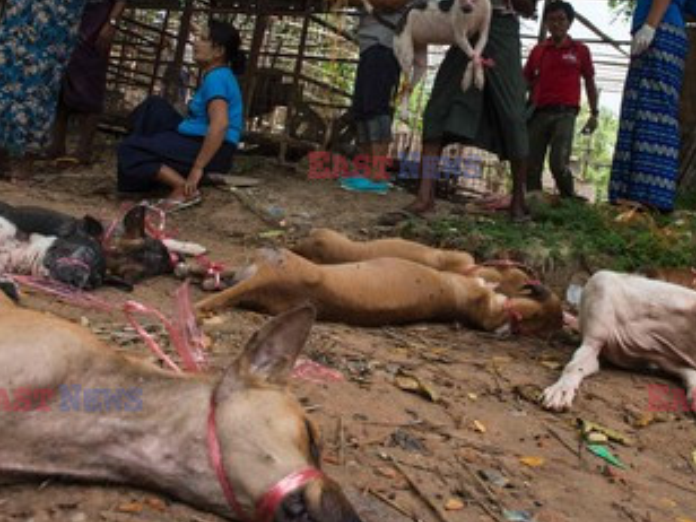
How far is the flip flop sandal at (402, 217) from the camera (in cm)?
563.7
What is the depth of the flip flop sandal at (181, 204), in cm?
565.8
